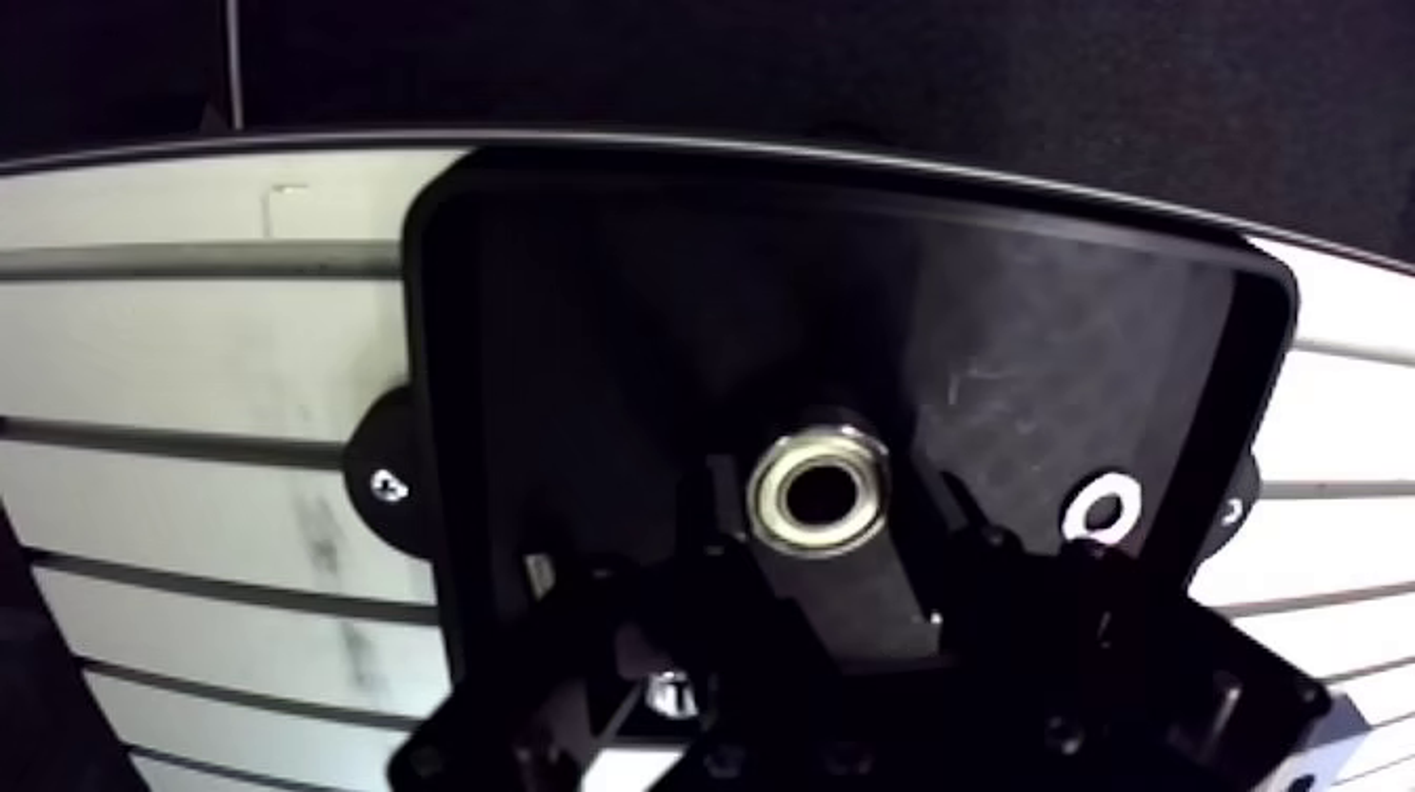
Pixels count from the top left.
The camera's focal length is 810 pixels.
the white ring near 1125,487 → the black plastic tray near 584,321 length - 14.3 cm
